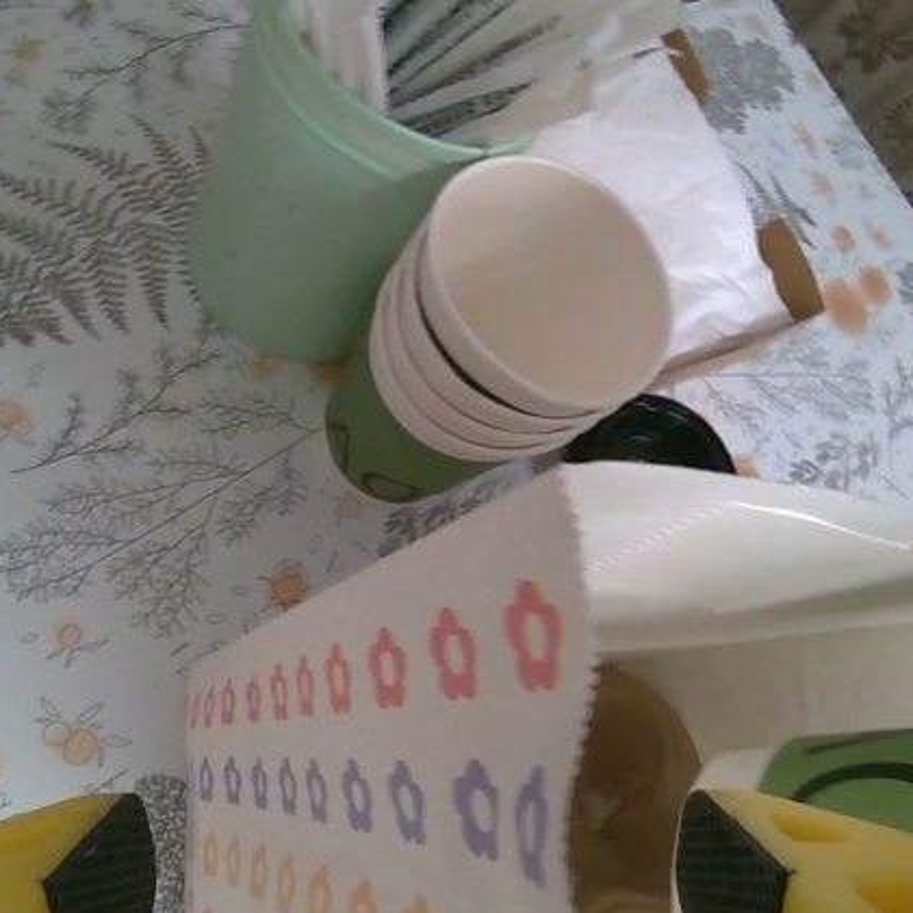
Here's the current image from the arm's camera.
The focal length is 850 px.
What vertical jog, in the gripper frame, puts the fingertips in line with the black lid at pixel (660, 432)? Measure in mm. down by 77 millimetres
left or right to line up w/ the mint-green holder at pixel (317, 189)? left
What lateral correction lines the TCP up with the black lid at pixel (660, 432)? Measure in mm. right by 131 millimetres
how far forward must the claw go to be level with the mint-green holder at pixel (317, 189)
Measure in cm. ~24.0 centimetres
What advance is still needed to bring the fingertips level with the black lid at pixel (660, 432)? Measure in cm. ~34.3 centimetres
